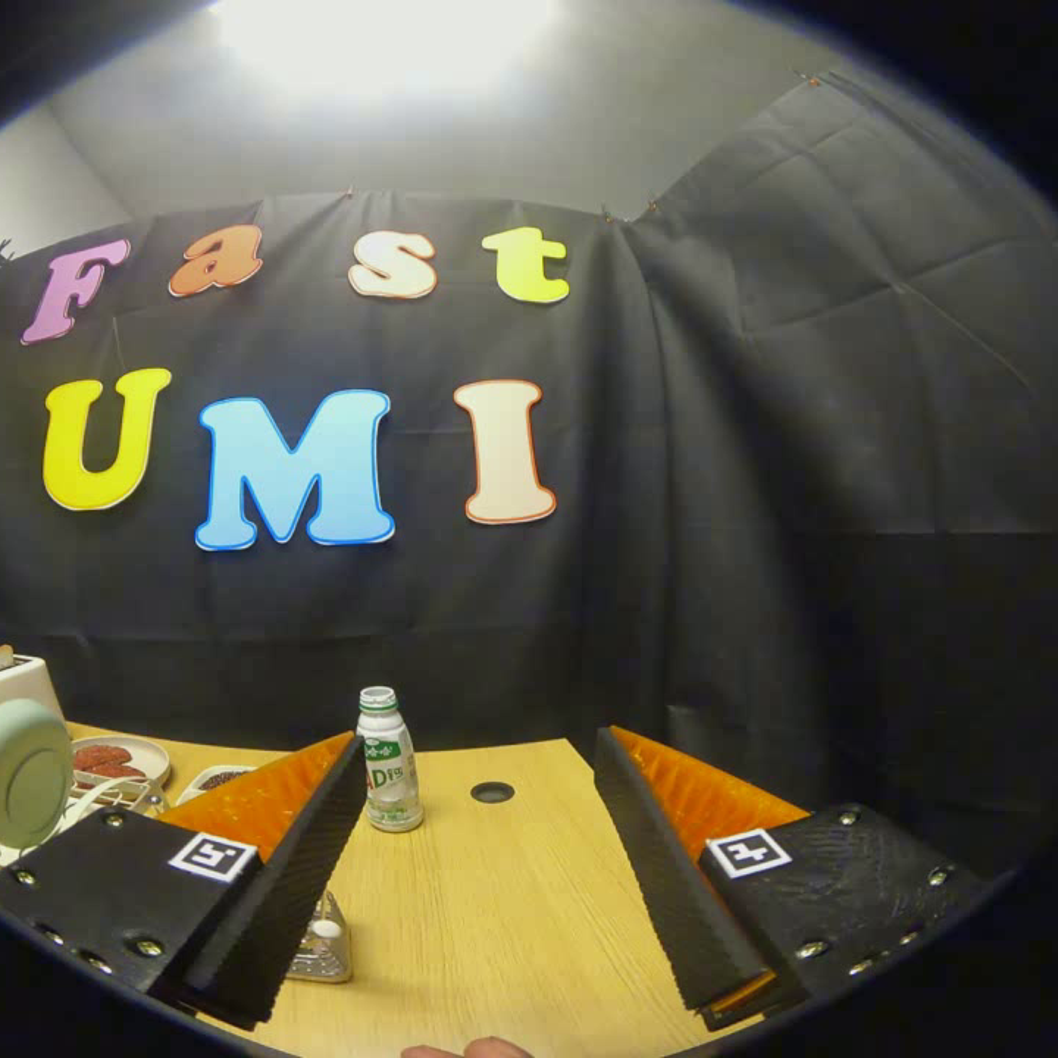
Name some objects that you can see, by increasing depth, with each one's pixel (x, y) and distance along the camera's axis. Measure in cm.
1. white green bottle: [394, 803]; 42.4 cm
2. white plate: [150, 758]; 50.6 cm
3. blue letter M: [337, 448]; 76.7 cm

